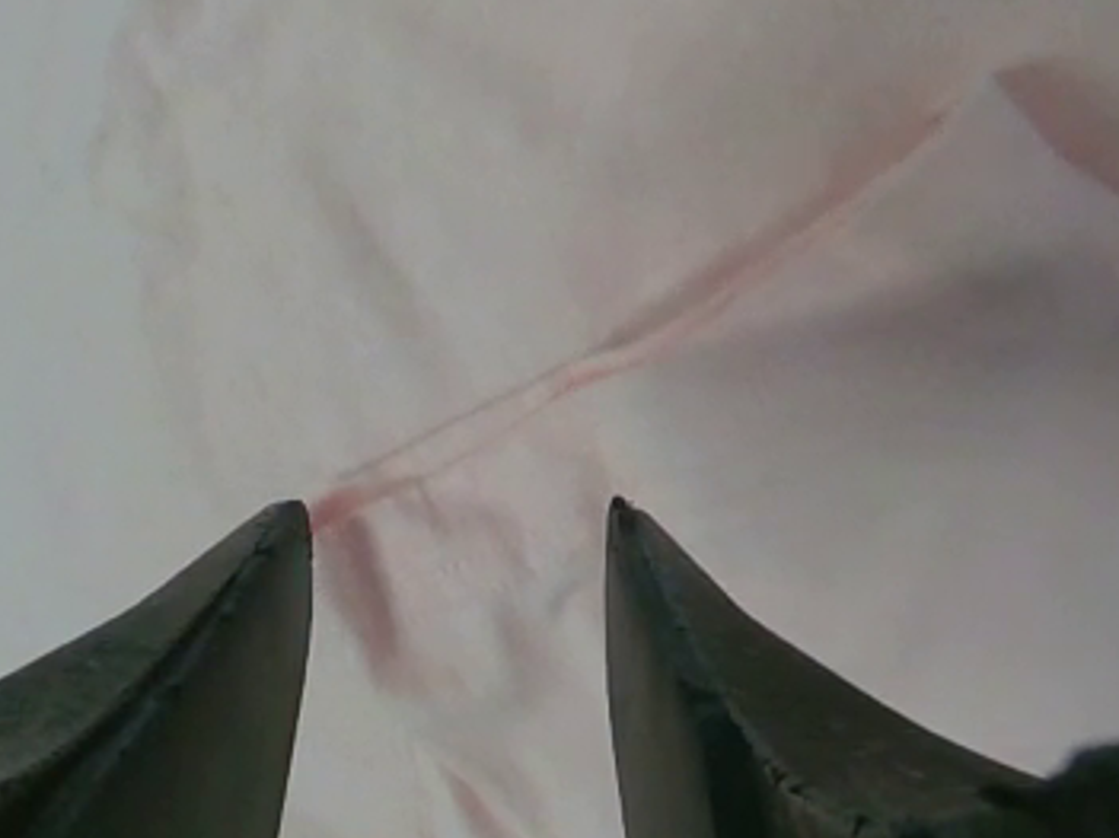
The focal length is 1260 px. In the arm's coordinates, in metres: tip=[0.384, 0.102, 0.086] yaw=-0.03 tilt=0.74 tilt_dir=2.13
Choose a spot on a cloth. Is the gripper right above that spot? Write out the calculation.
Cloth: pixel (505, 39)
Where the gripper would land: (665, 385)
Error right in the picture ≈ -0.030 m
Error up in the picture ≈ 0.056 m
Picture right, in the arm's axes = (cos(yaw), sin(yaw)) = (cos(-0.03), sin(-0.03)) = (1.000, -0.030)
Picture up, in the arm's axes = (-sin(yaw), cos(yaw)) = (0.030, 1.000)
Move = error right × picture right + error up × picture up = -0.030 × (1.000, -0.030) + 0.056 × (0.030, 1.000) = (-0.028, 0.057) m
Goal = tip + move = (0.384, 0.102) + (-0.028, 0.057) = (0.356, 0.159) m
Distance to move = √((-0.028)² + 0.057²) = 0.064 m
Lined up (within 0.02 m)? 0.064 ≥ 0.02, so no
